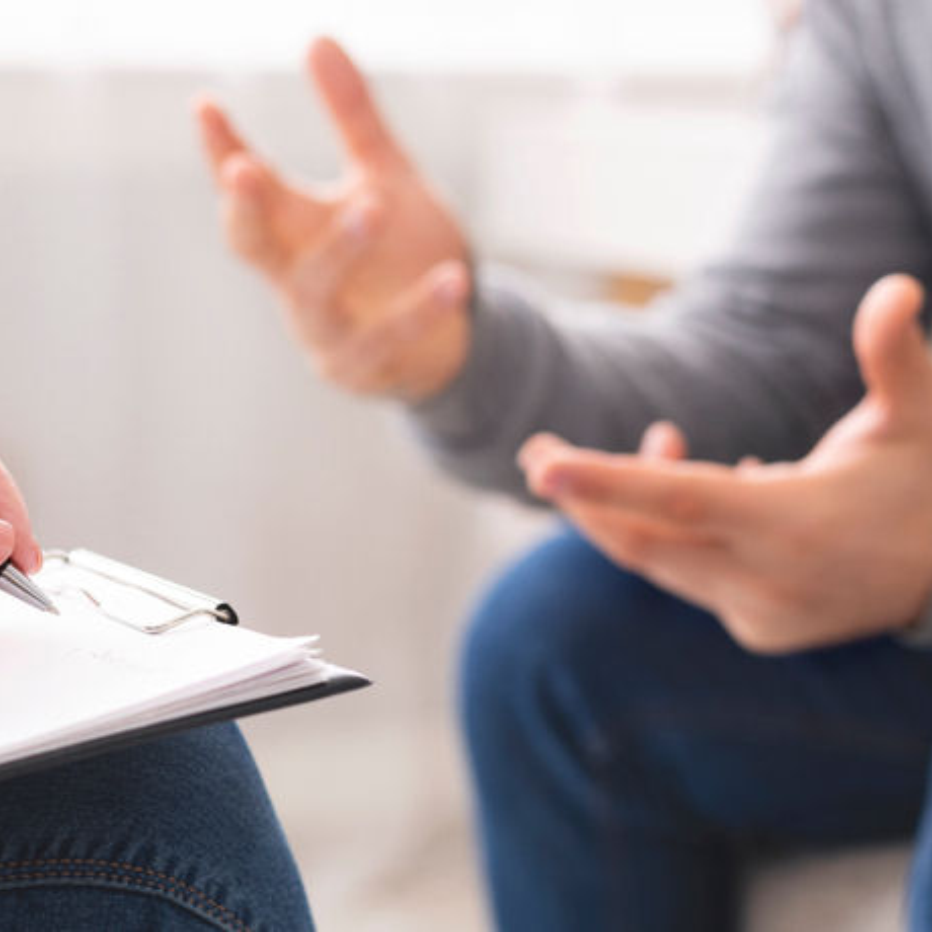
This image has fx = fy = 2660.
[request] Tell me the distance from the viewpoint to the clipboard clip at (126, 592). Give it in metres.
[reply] 0.755 m
